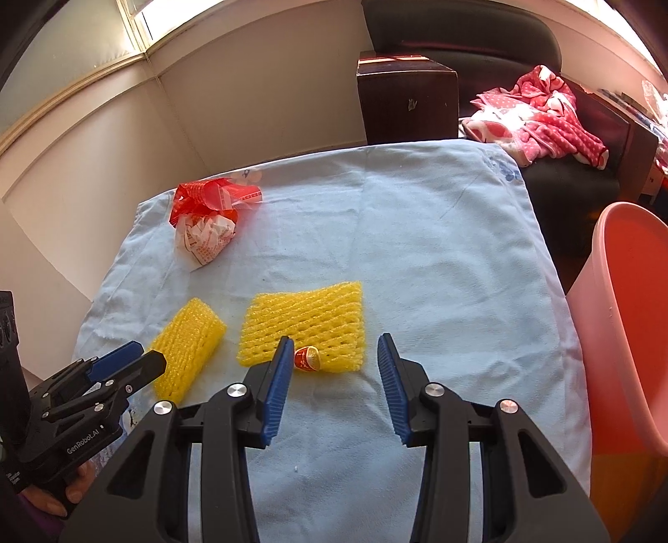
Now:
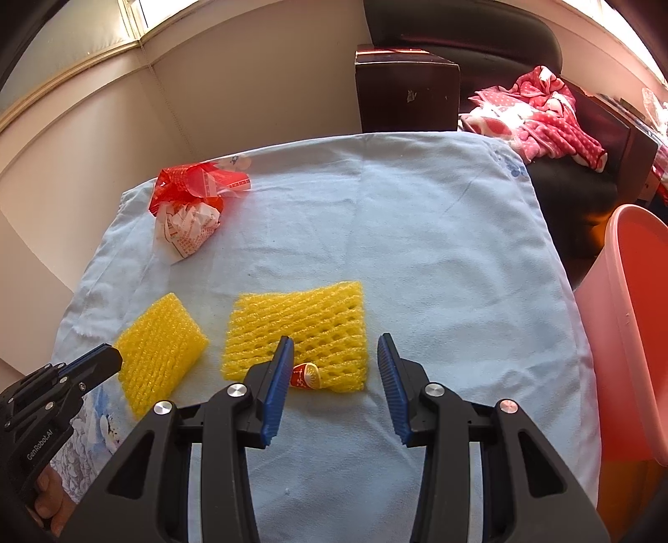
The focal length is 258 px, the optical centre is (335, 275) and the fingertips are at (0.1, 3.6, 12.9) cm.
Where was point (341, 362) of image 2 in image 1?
[339, 346]
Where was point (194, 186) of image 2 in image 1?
[211, 200]
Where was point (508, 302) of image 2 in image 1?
[496, 299]
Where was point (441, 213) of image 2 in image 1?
[436, 219]
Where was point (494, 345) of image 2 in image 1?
[482, 338]
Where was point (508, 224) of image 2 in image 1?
[498, 227]
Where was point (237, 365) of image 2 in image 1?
[250, 351]
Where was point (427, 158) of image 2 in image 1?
[424, 168]
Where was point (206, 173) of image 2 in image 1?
[221, 188]
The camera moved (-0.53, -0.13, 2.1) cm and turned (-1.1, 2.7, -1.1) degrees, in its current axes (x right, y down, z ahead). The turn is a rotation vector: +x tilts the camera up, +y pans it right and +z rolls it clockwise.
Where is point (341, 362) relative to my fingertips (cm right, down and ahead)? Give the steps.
In image 1: (339, 346)
Lens distortion: too large to triangulate
Depth ≈ 12.0 cm
Right of the camera ≈ 0.3 cm
Down from the camera ≈ 4.2 cm
Offset = (right, down, depth) - fingertips = (0.3, 4.2, 12.0) - (0.1, 3.6, 12.9) = (0.2, 0.6, -0.9) cm
Between the fingers? yes
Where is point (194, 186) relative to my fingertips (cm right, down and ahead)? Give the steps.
In image 1: (211, 200)
Lens distortion: too large to triangulate
Depth ≈ 18.0 cm
Right of the camera ≈ -11.6 cm
Down from the camera ≈ -7.3 cm
Offset = (right, down, depth) - fingertips = (-11.6, -7.3, 18.0) - (0.1, 3.6, 12.9) = (-11.7, -10.9, 5.1) cm
Between the fingers? no
